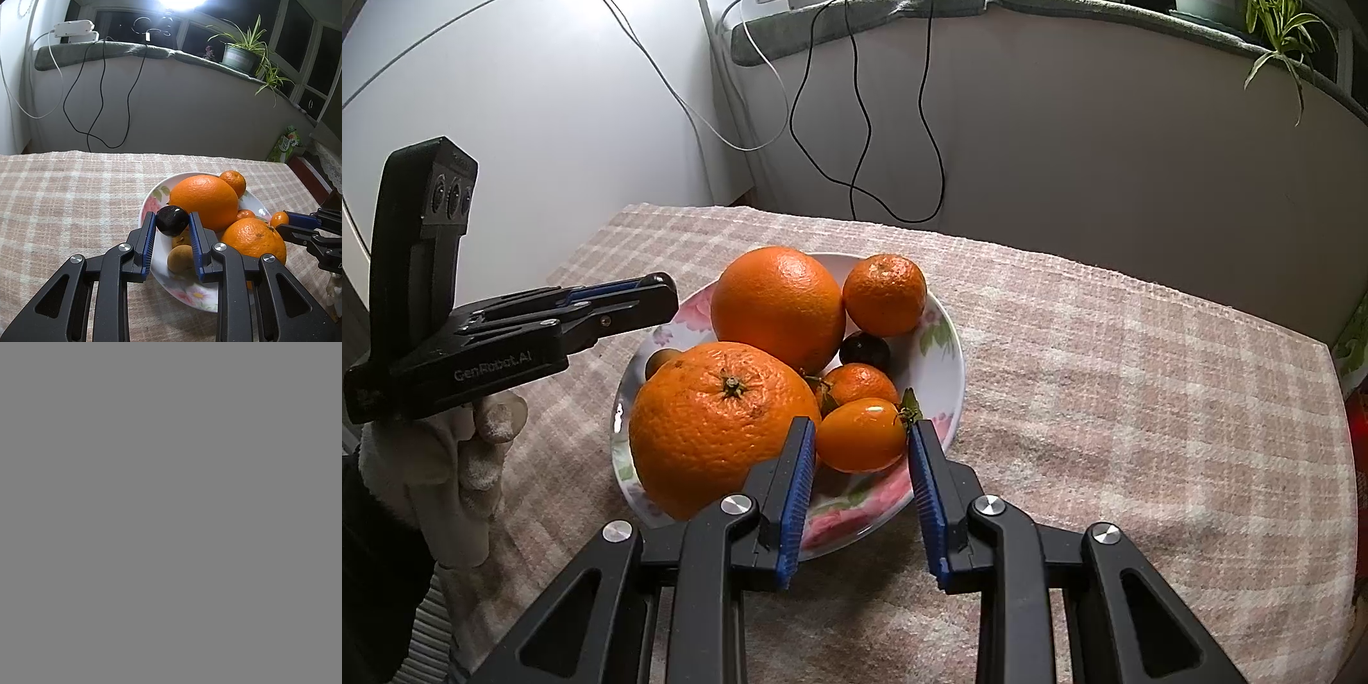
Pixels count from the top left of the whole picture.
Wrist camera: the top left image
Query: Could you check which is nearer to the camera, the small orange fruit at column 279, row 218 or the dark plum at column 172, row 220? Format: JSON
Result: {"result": "dark plum"}
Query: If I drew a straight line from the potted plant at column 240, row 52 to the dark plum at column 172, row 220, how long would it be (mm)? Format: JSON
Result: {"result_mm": 675}
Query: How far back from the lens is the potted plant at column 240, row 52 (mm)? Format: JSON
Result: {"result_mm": 461}
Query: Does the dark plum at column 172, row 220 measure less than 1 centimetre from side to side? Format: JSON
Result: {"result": false}
